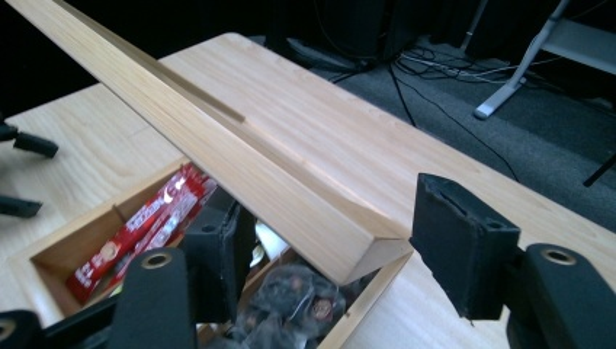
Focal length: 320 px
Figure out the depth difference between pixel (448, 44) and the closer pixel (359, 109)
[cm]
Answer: 154.1 centimetres
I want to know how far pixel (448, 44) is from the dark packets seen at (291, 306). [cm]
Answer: 224.7 centimetres
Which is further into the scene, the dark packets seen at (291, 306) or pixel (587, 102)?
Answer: pixel (587, 102)
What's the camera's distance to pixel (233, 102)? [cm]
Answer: 49.8 centimetres
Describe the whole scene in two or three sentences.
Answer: An open wooden box with compartments sits on a light wood table, holding red packets on one side and dark, shiny wrapped items on another. A long, angled wooden piece extends over the box, with black gripper jaws on either side of its near end. Beyond the table are a dark grey carpet, loose cables and a pale metal furniture leg.
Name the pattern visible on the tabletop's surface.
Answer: Light wood grain
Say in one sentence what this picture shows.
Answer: A robot gripper's dark jaws are positioned around a long wooden piece that lies partly across an open wooden box of packaged items on a table.
